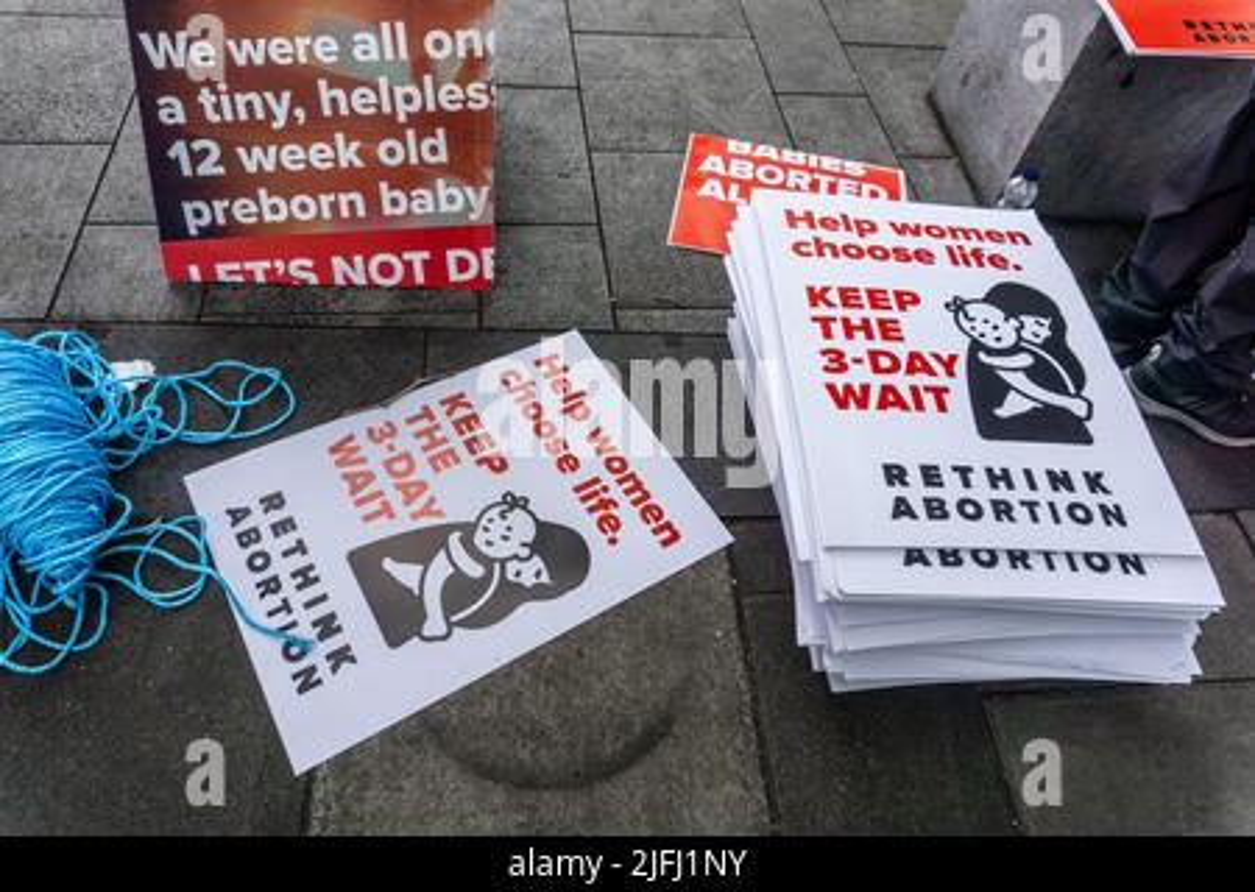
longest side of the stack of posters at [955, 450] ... 0.64 m.
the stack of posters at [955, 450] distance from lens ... 1.23 m.
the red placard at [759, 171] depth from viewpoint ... 1.74 m.
